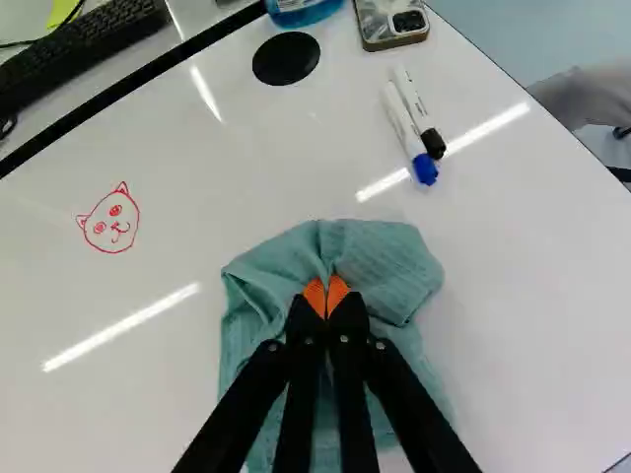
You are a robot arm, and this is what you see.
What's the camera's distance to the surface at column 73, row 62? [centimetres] 33.0 centimetres
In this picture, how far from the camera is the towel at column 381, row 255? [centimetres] 18.4 centimetres
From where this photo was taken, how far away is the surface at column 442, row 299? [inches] 8.1 inches
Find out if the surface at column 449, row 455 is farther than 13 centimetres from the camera Nope
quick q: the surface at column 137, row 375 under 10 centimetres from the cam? Nope
